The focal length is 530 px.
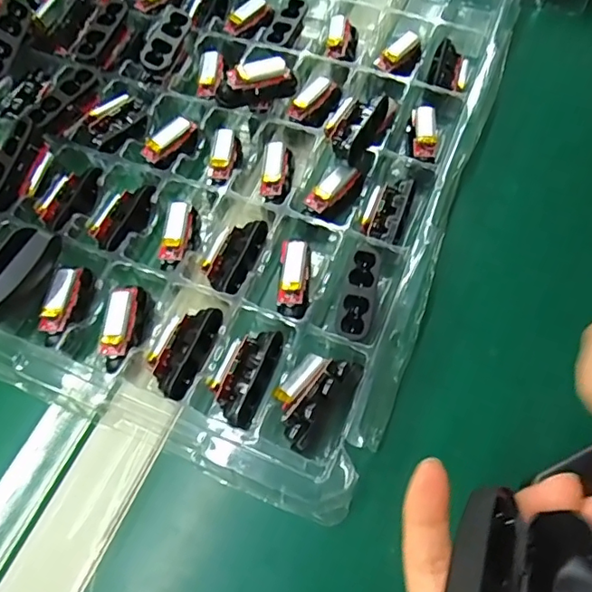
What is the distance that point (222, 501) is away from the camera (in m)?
0.295

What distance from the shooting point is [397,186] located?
1.221ft

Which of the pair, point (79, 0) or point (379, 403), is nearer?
point (379, 403)

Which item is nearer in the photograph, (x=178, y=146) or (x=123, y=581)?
(x=123, y=581)

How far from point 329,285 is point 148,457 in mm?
148

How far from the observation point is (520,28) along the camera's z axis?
1.543 ft

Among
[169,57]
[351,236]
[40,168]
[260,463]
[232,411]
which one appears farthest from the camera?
[169,57]

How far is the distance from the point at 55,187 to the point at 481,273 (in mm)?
307

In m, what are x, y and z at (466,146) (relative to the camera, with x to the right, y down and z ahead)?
(0.124, -0.109, 0.384)

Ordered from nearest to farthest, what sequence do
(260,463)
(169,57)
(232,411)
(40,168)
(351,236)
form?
(260,463) < (232,411) < (351,236) < (40,168) < (169,57)

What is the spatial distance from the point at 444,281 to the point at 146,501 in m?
0.229

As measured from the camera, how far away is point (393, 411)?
32.0cm

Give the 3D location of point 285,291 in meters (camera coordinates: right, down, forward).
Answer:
(-0.006, -0.003, 0.325)

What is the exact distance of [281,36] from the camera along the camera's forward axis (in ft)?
1.409

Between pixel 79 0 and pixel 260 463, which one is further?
pixel 79 0

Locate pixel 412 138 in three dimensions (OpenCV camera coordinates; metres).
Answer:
(0.085, -0.115, 0.389)

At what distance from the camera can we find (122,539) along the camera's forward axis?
290 millimetres

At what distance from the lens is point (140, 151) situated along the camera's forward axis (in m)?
0.390

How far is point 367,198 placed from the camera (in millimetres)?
361

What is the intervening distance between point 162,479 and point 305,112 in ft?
0.887

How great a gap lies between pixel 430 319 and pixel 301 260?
92 millimetres

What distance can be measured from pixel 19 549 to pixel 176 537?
0.295ft

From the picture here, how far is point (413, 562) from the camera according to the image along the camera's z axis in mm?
206
